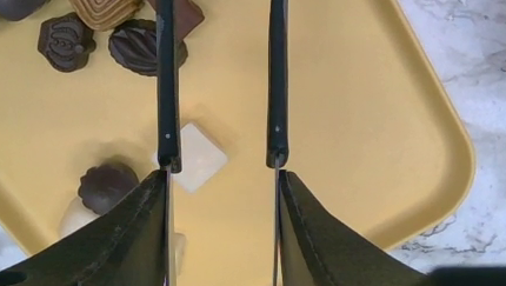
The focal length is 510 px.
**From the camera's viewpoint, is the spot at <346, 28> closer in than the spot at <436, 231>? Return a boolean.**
True

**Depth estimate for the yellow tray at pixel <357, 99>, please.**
0.253 m.

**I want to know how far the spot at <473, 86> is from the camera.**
0.254 m.

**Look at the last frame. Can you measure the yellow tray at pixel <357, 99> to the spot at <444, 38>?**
0.051 m.

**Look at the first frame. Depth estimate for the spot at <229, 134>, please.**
0.257 m.

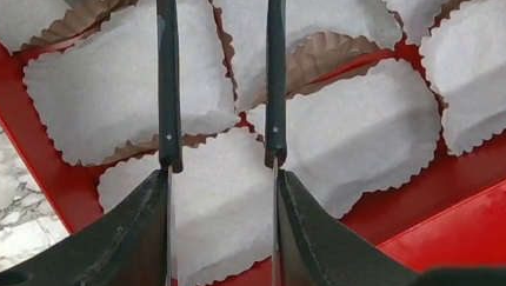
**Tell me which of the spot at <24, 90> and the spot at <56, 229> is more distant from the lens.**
The spot at <56, 229>.

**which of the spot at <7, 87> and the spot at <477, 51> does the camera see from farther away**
The spot at <477, 51>.

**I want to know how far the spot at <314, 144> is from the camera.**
0.261 m.

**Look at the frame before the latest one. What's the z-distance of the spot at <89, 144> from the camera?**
0.257 m.

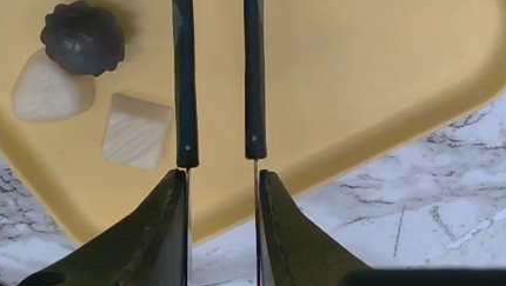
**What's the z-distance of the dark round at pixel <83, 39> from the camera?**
0.181 m.

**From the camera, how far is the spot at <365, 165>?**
0.226 m.

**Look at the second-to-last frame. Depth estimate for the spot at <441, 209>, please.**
0.218 m.

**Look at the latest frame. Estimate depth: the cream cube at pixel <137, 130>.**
0.206 m.

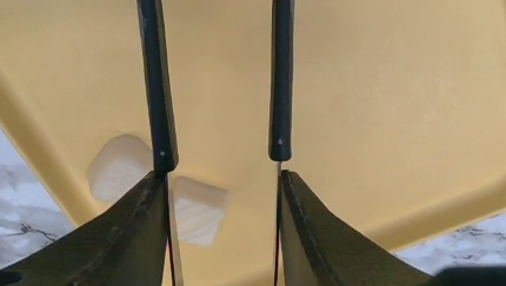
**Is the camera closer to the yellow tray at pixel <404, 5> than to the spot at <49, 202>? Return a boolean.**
True

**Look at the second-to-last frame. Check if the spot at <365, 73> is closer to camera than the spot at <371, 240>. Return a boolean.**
True

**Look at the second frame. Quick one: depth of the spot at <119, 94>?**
0.232 m.

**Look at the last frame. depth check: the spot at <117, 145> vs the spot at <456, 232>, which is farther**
The spot at <456, 232>.

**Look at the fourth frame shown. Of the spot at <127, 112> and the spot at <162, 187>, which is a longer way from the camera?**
The spot at <127, 112>.

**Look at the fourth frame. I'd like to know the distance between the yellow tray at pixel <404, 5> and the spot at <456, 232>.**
0.129 m.

